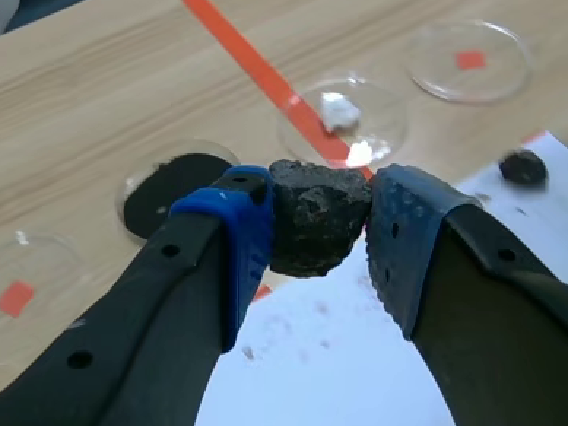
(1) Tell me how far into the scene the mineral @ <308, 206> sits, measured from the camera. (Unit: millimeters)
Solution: 149 millimeters
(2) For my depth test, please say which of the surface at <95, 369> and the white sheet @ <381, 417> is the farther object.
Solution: the white sheet @ <381, 417>
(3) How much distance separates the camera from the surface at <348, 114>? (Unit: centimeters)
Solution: 40.8 centimeters
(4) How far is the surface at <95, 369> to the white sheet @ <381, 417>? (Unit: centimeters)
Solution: 24.5 centimeters
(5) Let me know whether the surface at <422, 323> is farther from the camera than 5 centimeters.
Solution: yes
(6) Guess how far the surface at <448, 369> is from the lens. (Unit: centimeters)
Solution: 11.7 centimeters
